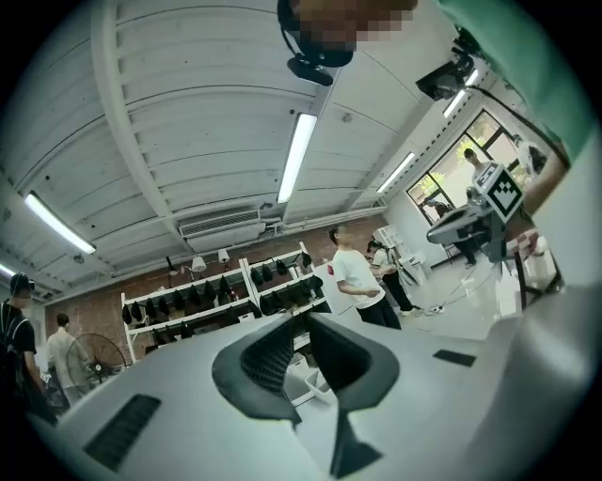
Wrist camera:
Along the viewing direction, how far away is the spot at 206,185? Its depth is about 1.67 meters.
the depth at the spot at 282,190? It's roughly 1.87 meters from the lens.
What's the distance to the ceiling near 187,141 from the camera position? Looks like 1.07 meters.
